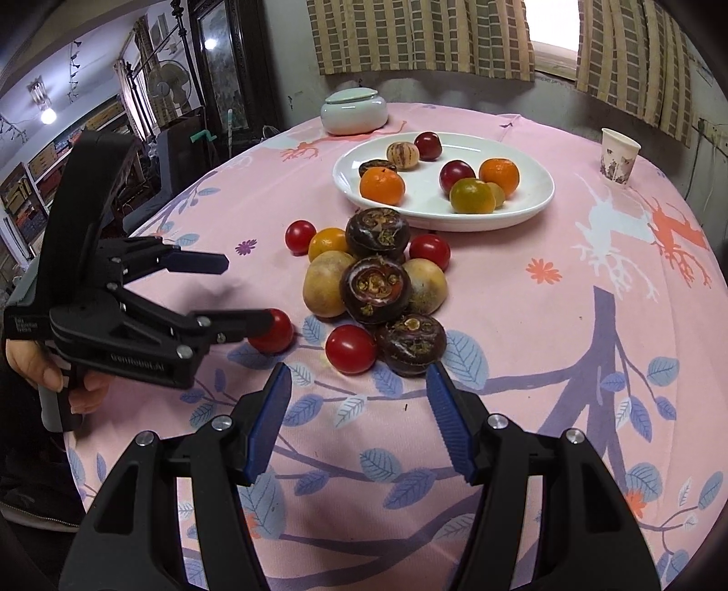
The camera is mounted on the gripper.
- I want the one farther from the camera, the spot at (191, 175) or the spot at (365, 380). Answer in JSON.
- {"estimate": "spot at (191, 175)"}
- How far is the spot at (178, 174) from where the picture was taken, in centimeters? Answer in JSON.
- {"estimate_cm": 150.9}
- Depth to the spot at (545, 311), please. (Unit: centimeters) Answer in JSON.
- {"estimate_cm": 17.4}
